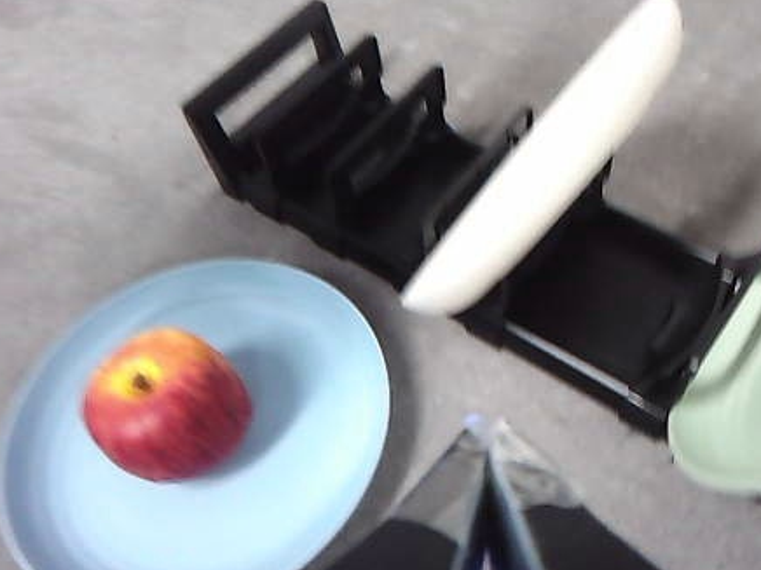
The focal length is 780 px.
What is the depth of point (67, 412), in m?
0.426
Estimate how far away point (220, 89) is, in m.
0.466
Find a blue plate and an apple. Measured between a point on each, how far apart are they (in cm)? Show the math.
Blue plate: at (96, 532), depth: about 39.5 cm
Apple: at (166, 401), depth: about 36.4 cm
Gap across the image: about 8.4 cm
Depth gap = 39.5 - 36.4 = 3.1 cm
Straight-line distance = sqrt(gap across the image^2 + depth gap^2) = sqrt(8.4^2 + 3.1^2) = 9.0 cm
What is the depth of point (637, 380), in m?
0.415
